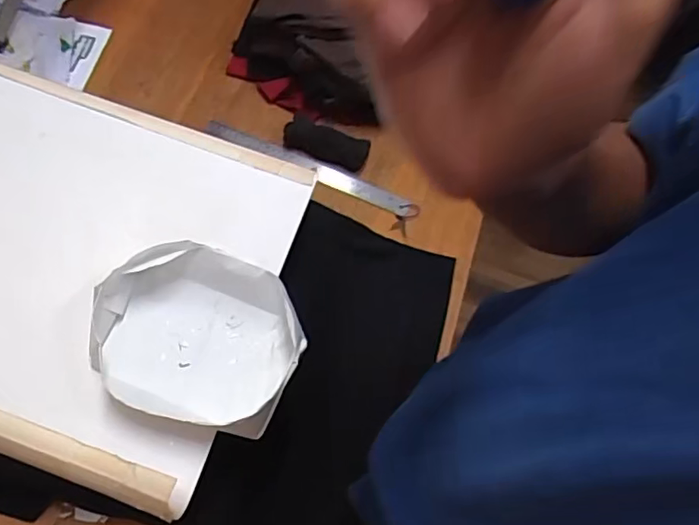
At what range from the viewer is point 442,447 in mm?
423

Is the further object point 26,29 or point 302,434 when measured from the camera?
point 26,29

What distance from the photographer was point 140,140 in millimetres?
615

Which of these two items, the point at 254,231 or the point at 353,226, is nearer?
the point at 254,231

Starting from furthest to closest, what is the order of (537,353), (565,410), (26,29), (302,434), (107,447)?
(26,29), (302,434), (107,447), (537,353), (565,410)

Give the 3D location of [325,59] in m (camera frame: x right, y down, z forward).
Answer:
(-0.043, -0.281, 0.846)

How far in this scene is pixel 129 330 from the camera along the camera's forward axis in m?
0.506

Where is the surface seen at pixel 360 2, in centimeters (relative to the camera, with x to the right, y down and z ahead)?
(0.1, -8.2, 19.7)

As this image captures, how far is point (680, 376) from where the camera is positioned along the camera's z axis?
0.995 feet

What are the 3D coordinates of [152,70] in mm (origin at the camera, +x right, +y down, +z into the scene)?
(-316, -302, 892)

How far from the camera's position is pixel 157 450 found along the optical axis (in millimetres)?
467

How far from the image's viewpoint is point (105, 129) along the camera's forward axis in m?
0.613

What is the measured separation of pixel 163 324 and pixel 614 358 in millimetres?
371

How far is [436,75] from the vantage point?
235 mm

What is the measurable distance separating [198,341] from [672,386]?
373 mm

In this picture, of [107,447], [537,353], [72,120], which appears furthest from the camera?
[72,120]

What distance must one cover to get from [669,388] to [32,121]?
63.3 centimetres

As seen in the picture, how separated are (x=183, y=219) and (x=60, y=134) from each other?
164 mm

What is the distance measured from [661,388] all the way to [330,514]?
0.485 meters

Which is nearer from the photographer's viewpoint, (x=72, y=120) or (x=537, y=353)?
(x=537, y=353)

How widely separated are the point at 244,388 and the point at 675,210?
1.138ft

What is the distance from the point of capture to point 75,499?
506 millimetres

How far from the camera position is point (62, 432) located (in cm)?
45.5
